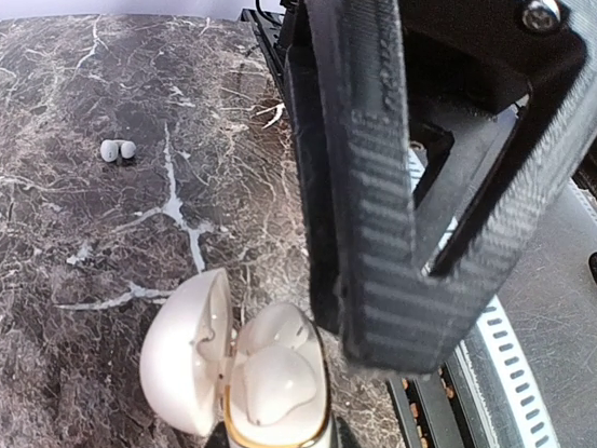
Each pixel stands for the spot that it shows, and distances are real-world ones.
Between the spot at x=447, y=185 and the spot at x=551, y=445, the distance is 234 mm.
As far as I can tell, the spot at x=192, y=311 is 71 mm from the camera.
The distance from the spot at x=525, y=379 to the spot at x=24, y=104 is 481 mm.
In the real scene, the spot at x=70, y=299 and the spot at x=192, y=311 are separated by 147 mm, point to point.
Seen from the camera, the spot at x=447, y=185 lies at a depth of 95 mm.
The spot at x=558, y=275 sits 314 mm from the camera.
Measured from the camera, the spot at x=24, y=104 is 268 mm away.
